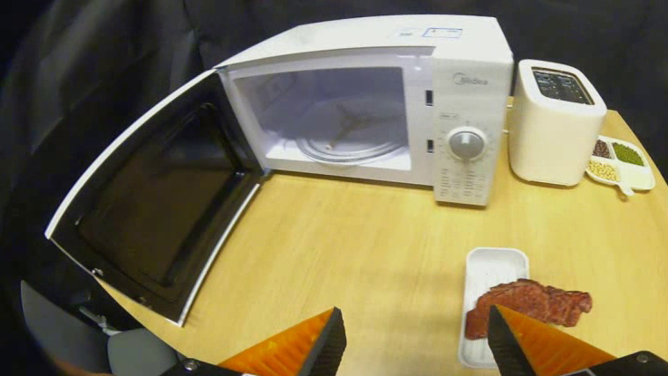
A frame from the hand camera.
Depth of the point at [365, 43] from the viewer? approx. 32.2 cm
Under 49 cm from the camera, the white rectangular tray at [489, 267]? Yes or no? yes
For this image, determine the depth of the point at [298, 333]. approx. 11.8 cm
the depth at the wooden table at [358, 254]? approx. 39.0 cm
